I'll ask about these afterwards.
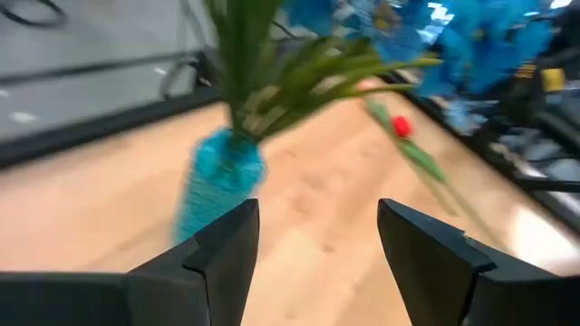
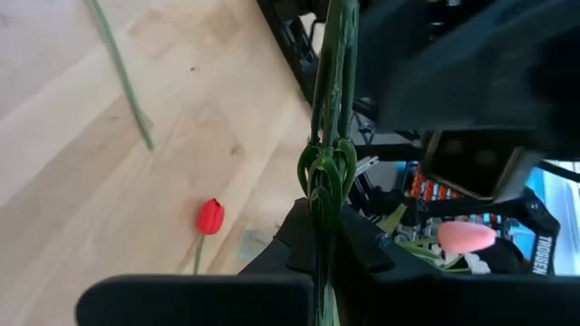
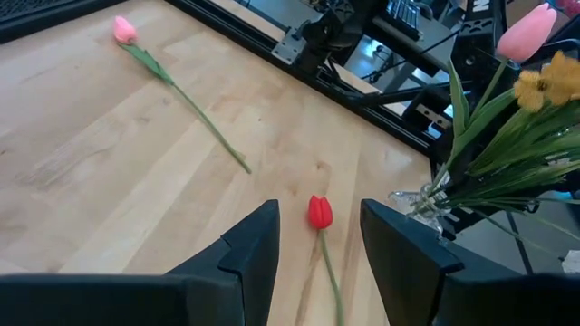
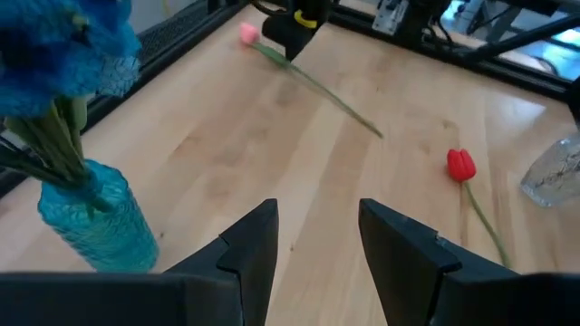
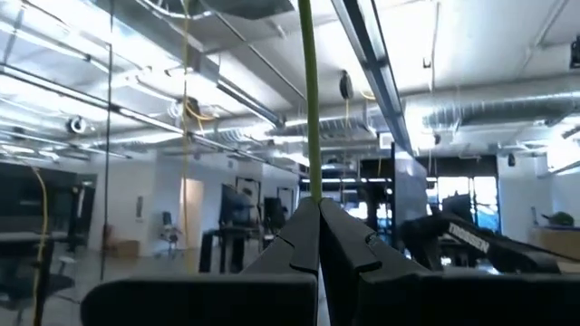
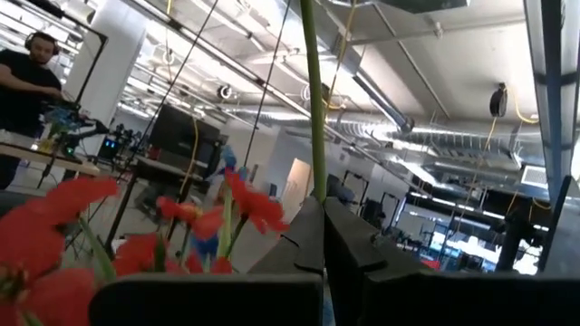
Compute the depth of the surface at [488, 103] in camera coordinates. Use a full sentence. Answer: The surface at [488, 103] is at a depth of 376.8 cm.
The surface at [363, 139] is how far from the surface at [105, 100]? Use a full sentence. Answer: The Euclidean distance from the surface at [105, 100] to the surface at [363, 139] measures 401.8 cm.
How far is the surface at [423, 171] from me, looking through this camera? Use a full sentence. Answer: The range from the camera to the surface at [423, 171] is 512.0 cm.
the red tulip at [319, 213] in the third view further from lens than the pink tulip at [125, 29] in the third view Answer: nope
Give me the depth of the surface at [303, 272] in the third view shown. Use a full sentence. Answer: The surface at [303, 272] in the third view shown appears at a camera distance of 37.4 cm.
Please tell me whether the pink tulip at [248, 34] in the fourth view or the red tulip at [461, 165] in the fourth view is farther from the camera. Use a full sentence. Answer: Between the red tulip at [461, 165] in the fourth view and the pink tulip at [248, 34] in the fourth view, the one that lies farther from the camera is the pink tulip.
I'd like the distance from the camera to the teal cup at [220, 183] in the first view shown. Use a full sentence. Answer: From the lens, the teal cup at [220, 183] in the first view shown is about 20.2 cm away.
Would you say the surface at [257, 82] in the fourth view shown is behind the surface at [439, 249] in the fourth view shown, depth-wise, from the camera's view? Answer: yep
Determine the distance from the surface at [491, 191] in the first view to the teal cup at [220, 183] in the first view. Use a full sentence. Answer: The surface at [491, 191] in the first view and the teal cup at [220, 183] in the first view sit about 61.8 cm from each other.
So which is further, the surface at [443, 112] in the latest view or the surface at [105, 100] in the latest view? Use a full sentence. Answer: Of the surface at [443, 112] in the latest view and the surface at [105, 100] in the latest view, the one sitting further away is the surface at [443, 112] in the latest view.
